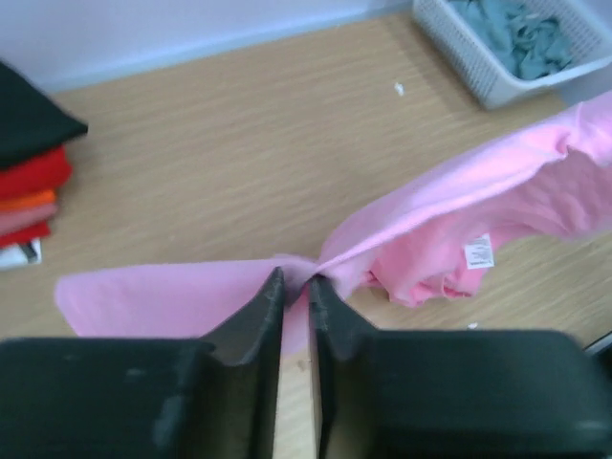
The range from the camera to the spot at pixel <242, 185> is 56.8 centimetres.
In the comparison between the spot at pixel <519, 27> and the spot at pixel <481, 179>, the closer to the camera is the spot at pixel <481, 179>.
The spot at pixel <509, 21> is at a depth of 68.3 centimetres.
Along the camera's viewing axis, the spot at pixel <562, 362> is 3.3 centimetres out.
